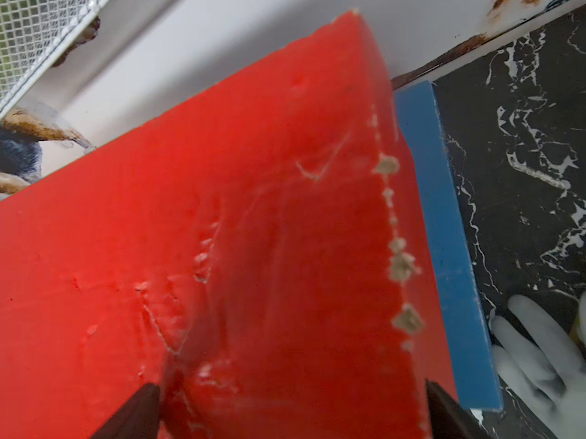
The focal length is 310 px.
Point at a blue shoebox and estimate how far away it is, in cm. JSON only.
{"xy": [445, 228], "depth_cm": 24.3}
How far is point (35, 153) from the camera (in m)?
0.510
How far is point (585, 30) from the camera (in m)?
0.328
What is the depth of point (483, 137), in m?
0.358
